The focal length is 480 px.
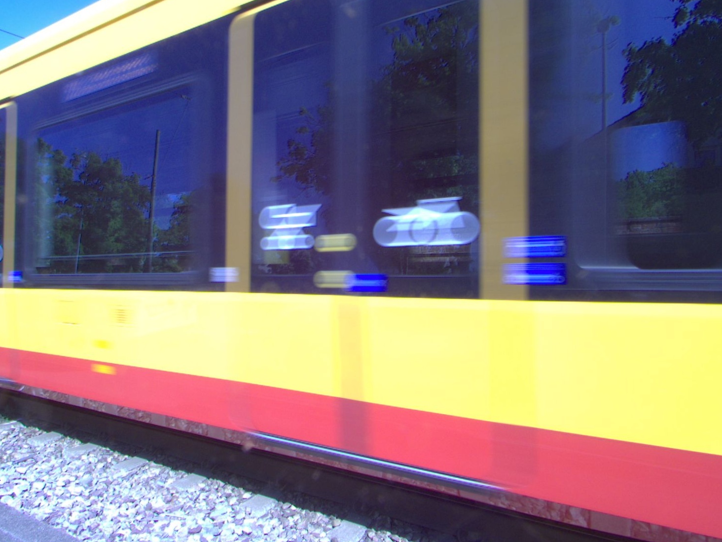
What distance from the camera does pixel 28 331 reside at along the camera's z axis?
381cm

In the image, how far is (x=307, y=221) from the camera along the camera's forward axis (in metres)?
2.55

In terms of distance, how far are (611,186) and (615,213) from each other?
0.35 feet

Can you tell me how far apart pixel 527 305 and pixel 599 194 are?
526mm

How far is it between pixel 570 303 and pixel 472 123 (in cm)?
86

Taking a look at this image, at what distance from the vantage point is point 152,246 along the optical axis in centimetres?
306

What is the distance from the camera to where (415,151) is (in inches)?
190

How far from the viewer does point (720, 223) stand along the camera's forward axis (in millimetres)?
1886

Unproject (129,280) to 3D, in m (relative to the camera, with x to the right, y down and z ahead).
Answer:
(-1.59, 0.06, 3.19)

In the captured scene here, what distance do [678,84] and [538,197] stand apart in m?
0.62

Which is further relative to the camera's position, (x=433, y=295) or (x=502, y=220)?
(x=433, y=295)

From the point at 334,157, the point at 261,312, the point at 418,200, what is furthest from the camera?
the point at 418,200

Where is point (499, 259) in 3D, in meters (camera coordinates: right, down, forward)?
(0.57, -0.05, 2.09)

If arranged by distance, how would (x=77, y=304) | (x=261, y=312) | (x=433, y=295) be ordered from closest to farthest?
(x=433, y=295), (x=261, y=312), (x=77, y=304)

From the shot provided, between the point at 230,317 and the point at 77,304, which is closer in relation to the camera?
the point at 230,317

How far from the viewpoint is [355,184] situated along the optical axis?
235 cm

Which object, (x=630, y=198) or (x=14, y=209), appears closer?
(x=630, y=198)

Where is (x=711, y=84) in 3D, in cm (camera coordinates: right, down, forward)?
(129, -67, 192)

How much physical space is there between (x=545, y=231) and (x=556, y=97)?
0.54m

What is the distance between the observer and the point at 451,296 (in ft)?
7.17

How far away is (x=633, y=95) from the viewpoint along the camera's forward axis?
2.00m

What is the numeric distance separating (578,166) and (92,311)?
321 cm

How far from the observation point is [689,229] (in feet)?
6.36
